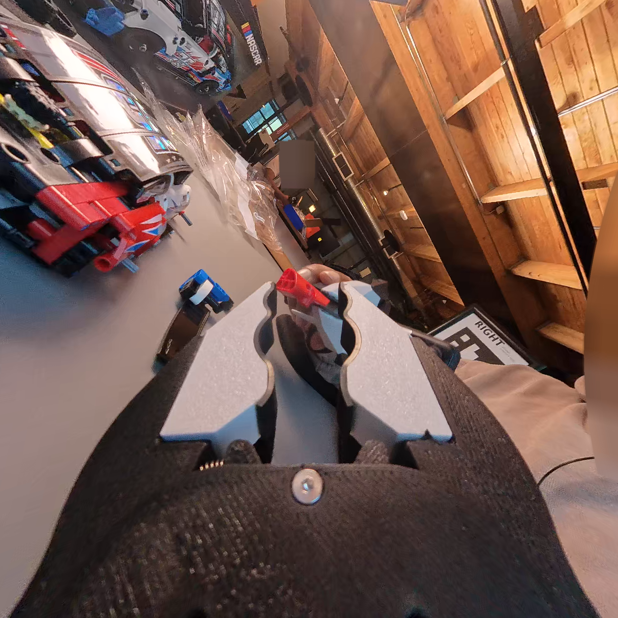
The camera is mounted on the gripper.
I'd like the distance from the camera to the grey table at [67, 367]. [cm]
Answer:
11.2 cm
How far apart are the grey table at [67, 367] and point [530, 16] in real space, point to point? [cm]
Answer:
354.1 cm
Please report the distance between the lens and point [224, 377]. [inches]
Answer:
3.1 in
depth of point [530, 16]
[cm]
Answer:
204.0 cm
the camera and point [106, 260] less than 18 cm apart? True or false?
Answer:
True
